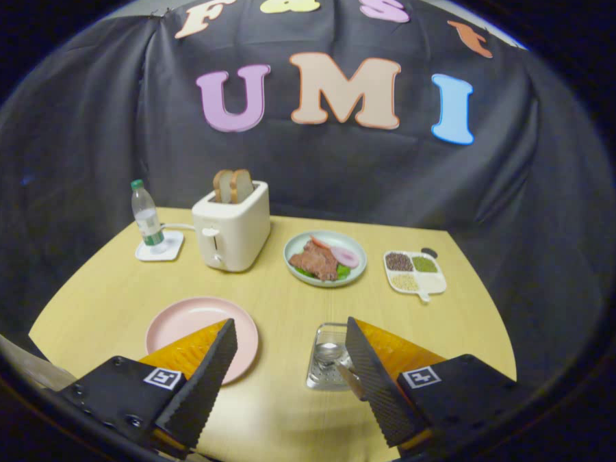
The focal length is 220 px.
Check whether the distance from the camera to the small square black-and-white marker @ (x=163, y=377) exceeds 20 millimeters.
yes
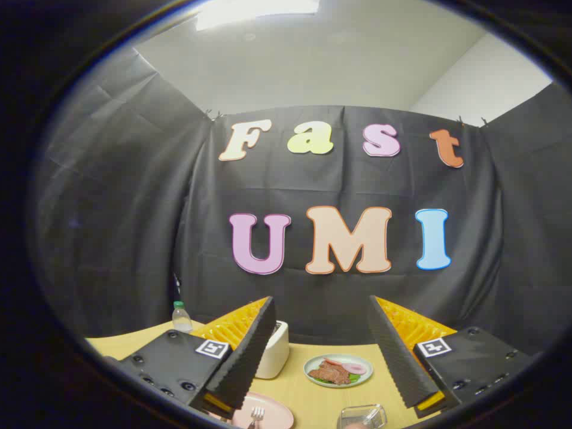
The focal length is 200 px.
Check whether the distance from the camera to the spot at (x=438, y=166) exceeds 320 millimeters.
yes
